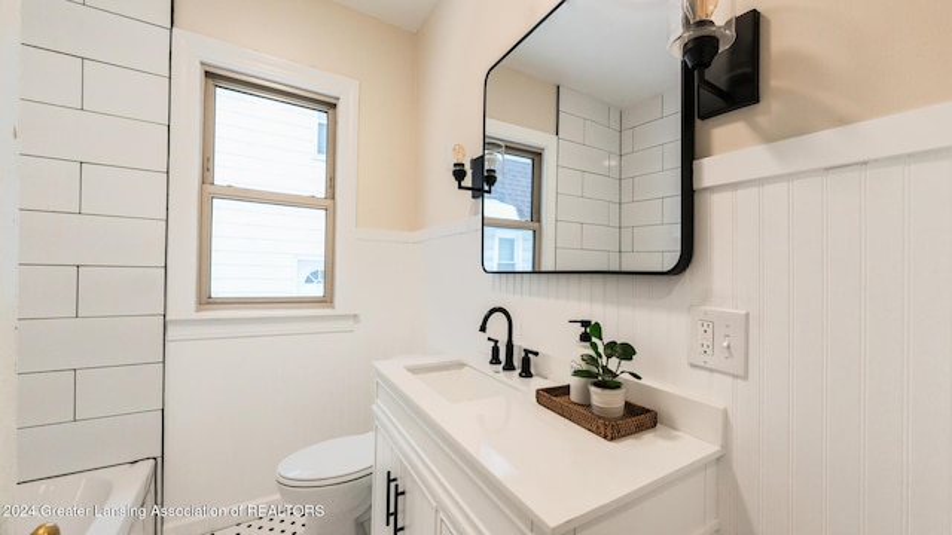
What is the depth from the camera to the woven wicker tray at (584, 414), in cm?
84.5
